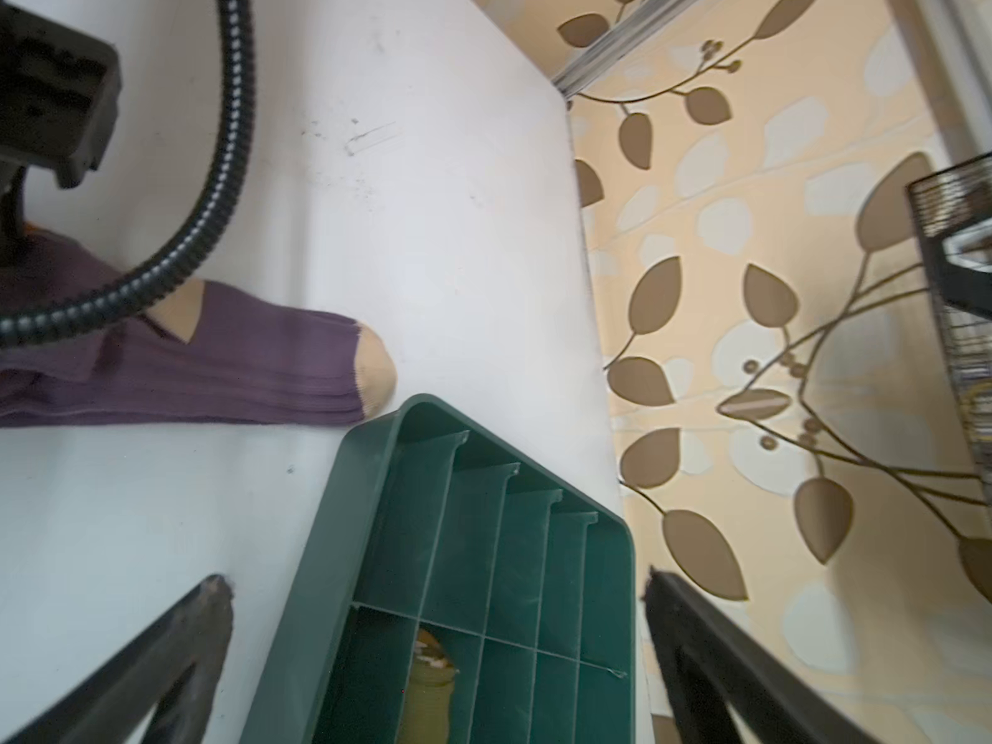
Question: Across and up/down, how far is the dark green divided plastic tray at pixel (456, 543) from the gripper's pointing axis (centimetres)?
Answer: 1.6 centimetres to the right, then 17.5 centimetres down

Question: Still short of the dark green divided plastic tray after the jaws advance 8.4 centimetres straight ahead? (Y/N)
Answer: Y

